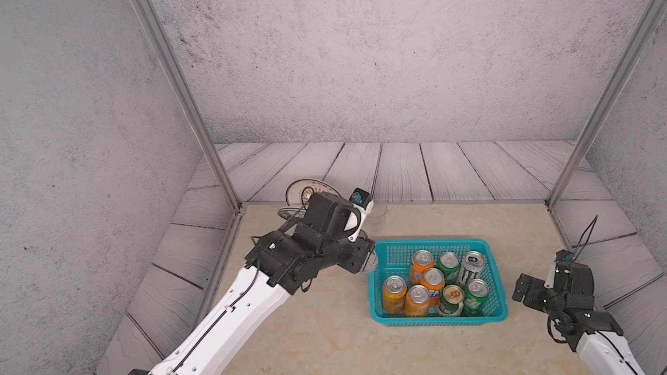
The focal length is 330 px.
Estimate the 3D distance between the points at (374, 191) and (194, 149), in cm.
60.0
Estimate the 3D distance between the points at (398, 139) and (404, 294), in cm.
49.9
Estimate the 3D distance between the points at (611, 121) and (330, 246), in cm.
92.6
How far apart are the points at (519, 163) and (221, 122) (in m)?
0.973
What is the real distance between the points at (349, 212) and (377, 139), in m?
0.609
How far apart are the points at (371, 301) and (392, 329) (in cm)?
11.7
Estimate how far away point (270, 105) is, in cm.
98.3
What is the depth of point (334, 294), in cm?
99.7
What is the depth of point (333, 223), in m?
0.510
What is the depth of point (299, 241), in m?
0.510
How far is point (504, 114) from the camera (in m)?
1.003
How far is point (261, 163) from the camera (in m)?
1.138
